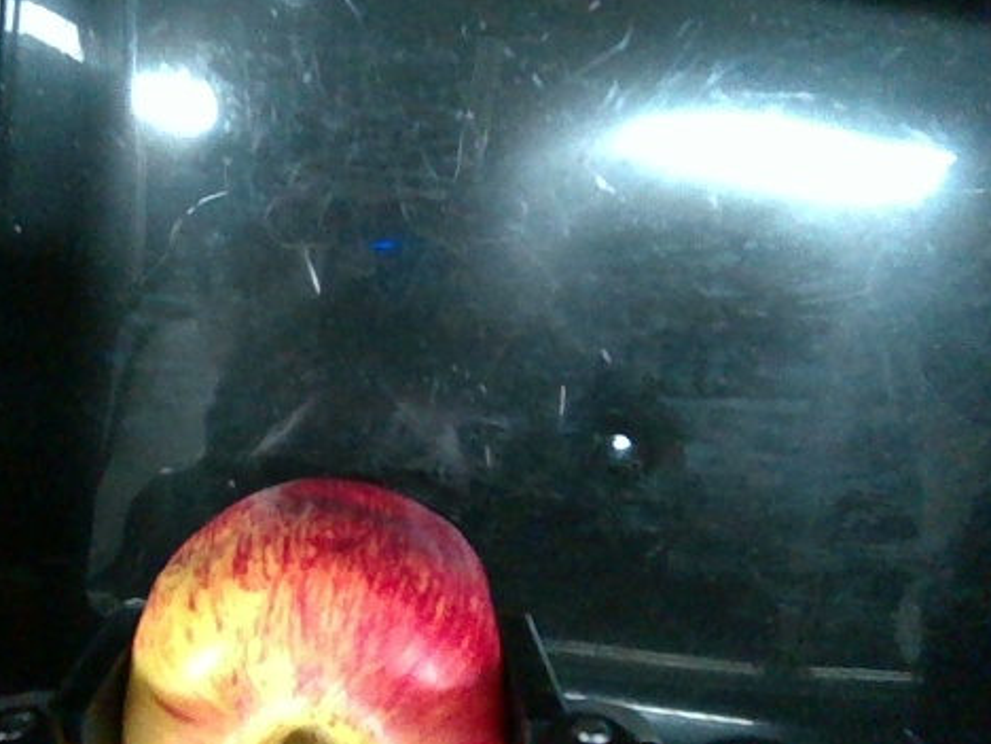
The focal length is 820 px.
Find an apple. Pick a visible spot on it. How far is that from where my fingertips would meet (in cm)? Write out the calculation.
Where the fingertips would meet: pixel (323, 688), depth ≈ 16.4 cm
Apple: pixel (318, 689), depth ≈ 12.3 cm
Forward = object depth - fingertip depth = 12.3 - 16.4 = -4.1 cm
Right of the fingertips ≈ 0.2 cm
Down from the fingertips ≈ -1.5 cm
Straight-line distance = √(forward² + right² + down²) = √((-4.1)² + 0.2² + (-1.5)²) = 4.4 cm
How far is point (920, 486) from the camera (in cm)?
18.0
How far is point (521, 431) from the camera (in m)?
0.183
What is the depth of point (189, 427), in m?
0.188
